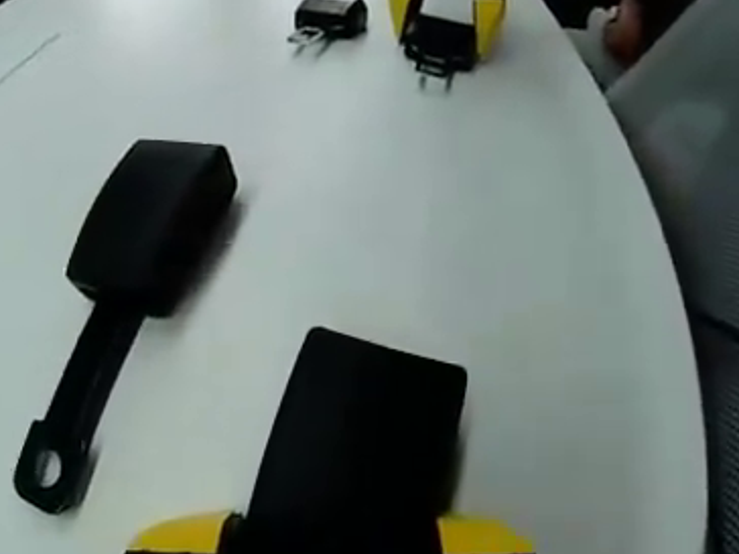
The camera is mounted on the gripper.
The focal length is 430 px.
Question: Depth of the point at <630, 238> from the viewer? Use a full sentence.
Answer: The range from the camera to the point at <630, 238> is 197 mm.

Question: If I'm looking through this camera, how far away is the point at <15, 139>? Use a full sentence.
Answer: The picture puts the point at <15, 139> at a depth of 221 mm.

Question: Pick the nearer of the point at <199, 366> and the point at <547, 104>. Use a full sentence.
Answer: Of the two, the point at <199, 366> and the point at <547, 104>, the one nearest the camera is the point at <199, 366>.

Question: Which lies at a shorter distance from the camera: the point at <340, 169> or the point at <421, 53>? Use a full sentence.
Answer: The point at <340, 169> and the point at <421, 53> differ in depth, and the closer of them is the point at <340, 169>.

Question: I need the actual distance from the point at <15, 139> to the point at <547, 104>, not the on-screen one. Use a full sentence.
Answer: The actual distance between the point at <15, 139> and the point at <547, 104> is close to 379 mm.

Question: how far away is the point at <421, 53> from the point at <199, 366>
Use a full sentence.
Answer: The distance separating the point at <199, 366> and the point at <421, 53> is roughly 249 mm.

